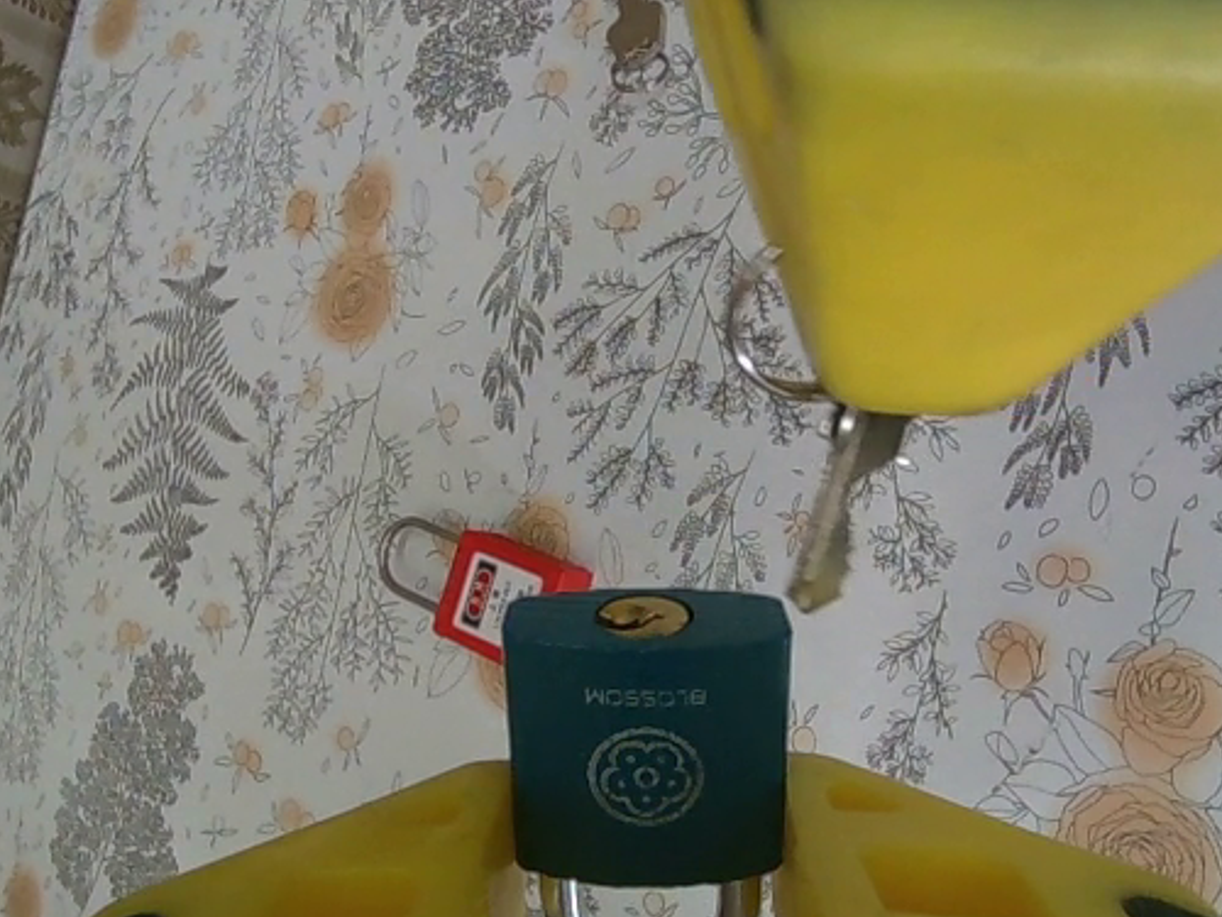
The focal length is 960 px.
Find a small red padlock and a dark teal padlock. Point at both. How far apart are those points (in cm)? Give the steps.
Small red padlock: at (499, 570), depth ≈ 32.3 cm
Dark teal padlock: at (646, 698), depth ≈ 7.8 cm
Gap across the image ≈ 4.8 cm
Depth gap = 32.3 - 7.8 = 24.5 cm
Distance = sqrt(gap across the image^2 + depth gap^2) = sqrt(4.8^2 + 24.5^2) = 25.0 cm
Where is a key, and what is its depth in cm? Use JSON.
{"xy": [634, 37], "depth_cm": 35.3}
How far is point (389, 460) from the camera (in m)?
0.380
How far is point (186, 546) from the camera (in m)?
0.431
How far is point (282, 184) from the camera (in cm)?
43.5
